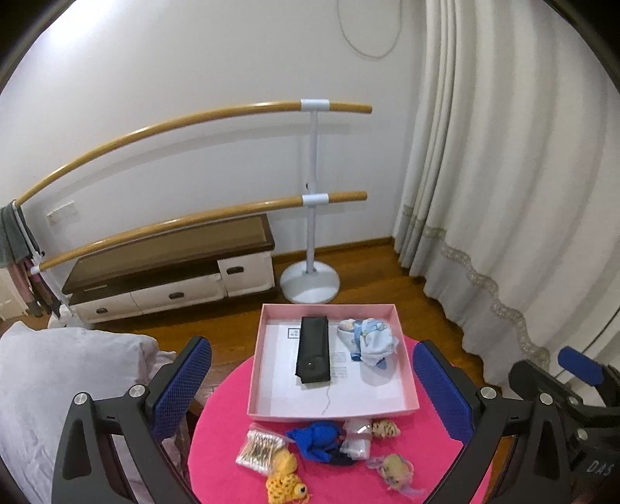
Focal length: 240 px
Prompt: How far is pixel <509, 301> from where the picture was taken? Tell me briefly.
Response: Estimated at 86.9 centimeters.

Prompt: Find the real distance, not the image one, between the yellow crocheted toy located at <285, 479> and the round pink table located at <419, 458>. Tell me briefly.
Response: Around 23.3 centimeters, point to point.

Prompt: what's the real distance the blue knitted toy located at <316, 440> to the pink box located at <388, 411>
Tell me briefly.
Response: About 14.5 centimeters apart.

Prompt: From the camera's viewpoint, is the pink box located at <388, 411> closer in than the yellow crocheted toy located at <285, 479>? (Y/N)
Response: N

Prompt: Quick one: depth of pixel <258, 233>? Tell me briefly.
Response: Looks like 128.1 centimeters.

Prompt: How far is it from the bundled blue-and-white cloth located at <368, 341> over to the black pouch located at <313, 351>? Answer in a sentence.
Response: They're about 10.7 centimeters apart.

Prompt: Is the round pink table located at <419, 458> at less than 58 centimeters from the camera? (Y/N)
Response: Y

